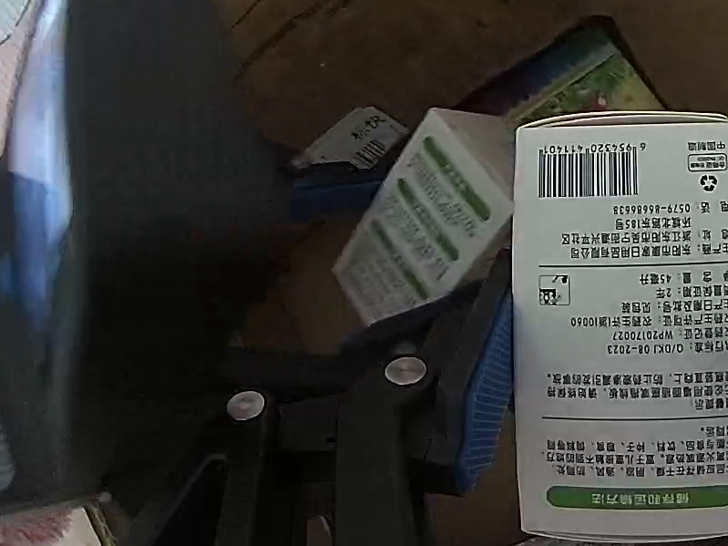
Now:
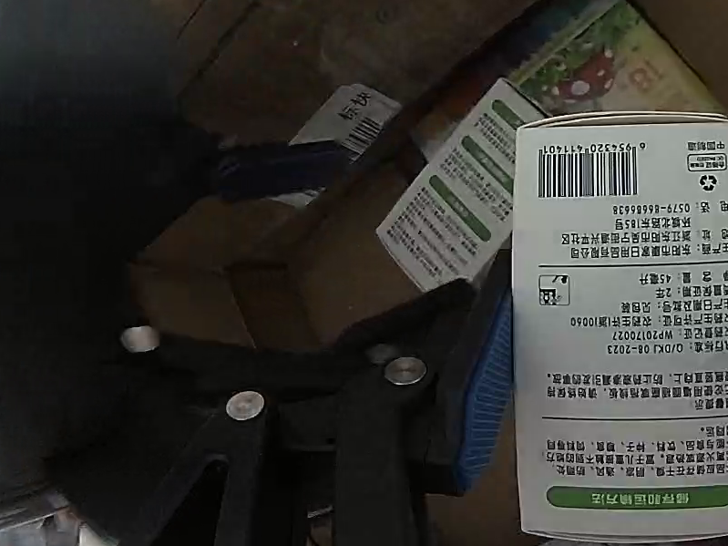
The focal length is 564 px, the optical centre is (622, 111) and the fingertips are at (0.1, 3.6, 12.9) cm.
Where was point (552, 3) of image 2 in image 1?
[556, 50]
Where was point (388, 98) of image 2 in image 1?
[397, 123]
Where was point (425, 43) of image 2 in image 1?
[439, 76]
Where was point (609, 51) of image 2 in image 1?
[602, 99]
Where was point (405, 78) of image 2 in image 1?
[416, 106]
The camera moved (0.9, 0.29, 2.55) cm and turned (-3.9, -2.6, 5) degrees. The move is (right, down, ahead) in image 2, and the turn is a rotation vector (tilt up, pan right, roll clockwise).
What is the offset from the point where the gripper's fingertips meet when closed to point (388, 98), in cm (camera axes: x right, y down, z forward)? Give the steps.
Match in image 1: (397, 123)
Lens distortion: small
With the camera's turn undone = (397, 123) rotated by (3.9, 2.6, -5) degrees = (426, 103)
Parallax in x = 426 - 388 = 38 px
Pixels from centre = 426 - 622 = -196 px
Depth = (focal length × move right - pixels from centre × move ahead) / parallax = (564 × 0.9 - (-196) × 2.55) / 38 = (507.6 - (-499.8)) / 38 = 1007.4 / 38 = 26.5 cm
Right of the camera ≈ -11.7 cm
Down from the camera ≈ -0.7 cm
From the fingertips = (right, down, depth) - fingertips = (-11.7, -0.7, 26.5) - (0.1, 3.6, 12.9) = (-11.8, -4.3, 13.6) cm
Is that point where the fingertips would close? no
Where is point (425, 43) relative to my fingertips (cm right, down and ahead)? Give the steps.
Match in image 1: (439, 76)
Lens distortion: small
With the camera's turn undone = (439, 76) rotated by (3.9, 2.6, -5) degrees = (462, 53)
Parallax in x = 462 - 425 = 37 px
Pixels from centre = 462 - 622 = -160 px
Depth = (focal length × move right - pixels from centre × move ahead) / parallax = (564 × 0.9 - (-160) × 2.55) / 37 = (507.6 - (-408)) / 37 = 915.6 / 37 = 24.7 cm
Right of the camera ≈ -9.1 cm
Down from the camera ≈ -3.2 cm
From the fingertips = (right, down, depth) - fingertips = (-9.1, -3.2, 24.7) - (0.1, 3.6, 12.9) = (-9.2, -6.8, 11.8) cm
Is that point where the fingertips would close? no
